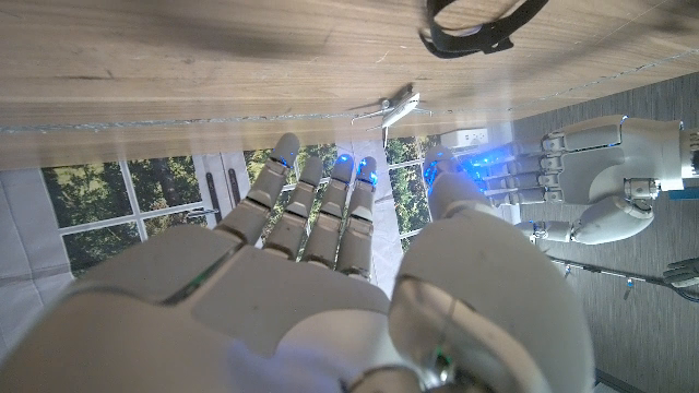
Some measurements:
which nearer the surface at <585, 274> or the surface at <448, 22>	surface at <448, 22>
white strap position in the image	No white strap in this image.
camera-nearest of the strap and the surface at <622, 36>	strap
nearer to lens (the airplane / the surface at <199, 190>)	airplane
